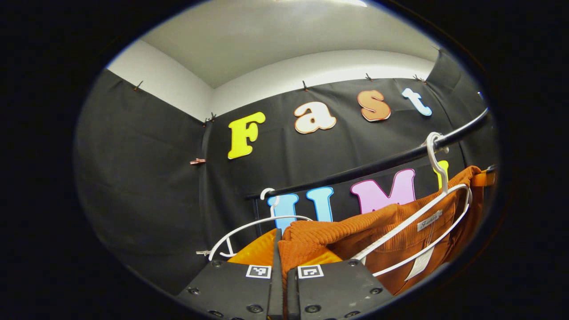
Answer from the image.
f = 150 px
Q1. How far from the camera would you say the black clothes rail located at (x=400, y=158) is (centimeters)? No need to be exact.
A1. 15cm

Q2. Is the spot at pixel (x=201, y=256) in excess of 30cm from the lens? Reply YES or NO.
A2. YES

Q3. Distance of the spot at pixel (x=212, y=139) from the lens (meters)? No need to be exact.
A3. 1.00m

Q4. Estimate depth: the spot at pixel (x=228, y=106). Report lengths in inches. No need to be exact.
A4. 59in

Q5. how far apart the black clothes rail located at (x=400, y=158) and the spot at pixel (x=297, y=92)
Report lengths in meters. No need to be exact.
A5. 0.93m

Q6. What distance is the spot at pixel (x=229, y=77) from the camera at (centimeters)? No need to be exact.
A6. 159cm

